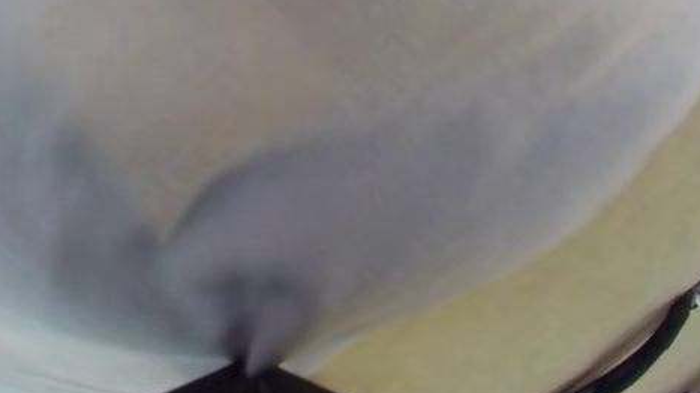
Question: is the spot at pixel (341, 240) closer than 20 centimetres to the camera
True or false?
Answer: true

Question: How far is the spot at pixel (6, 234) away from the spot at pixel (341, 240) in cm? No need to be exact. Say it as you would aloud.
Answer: six centimetres

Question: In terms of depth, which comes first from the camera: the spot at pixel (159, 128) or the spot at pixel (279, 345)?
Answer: the spot at pixel (159, 128)

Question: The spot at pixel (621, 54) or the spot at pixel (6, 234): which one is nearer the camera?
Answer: the spot at pixel (6, 234)

